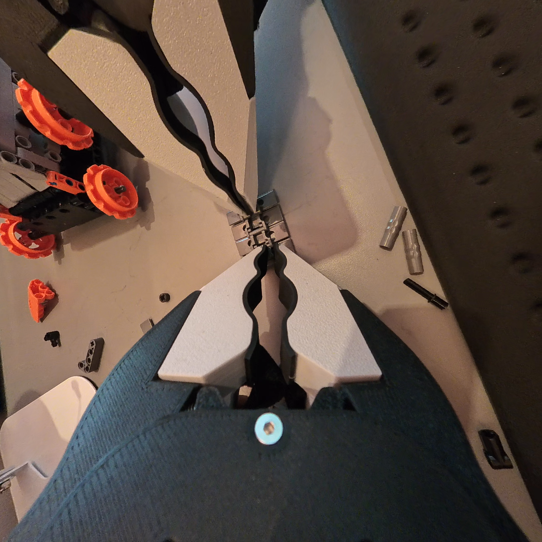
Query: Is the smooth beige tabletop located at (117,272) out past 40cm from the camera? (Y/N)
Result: N
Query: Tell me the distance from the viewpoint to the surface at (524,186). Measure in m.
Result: Roughly 0.100m from the viewpoint.
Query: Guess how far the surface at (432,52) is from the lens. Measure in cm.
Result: Looks like 11.2cm.
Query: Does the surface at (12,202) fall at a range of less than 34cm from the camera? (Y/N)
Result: Y
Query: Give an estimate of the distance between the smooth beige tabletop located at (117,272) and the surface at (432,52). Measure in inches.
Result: 10.2in or so.
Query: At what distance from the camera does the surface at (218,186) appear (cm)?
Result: That's 12.3cm.
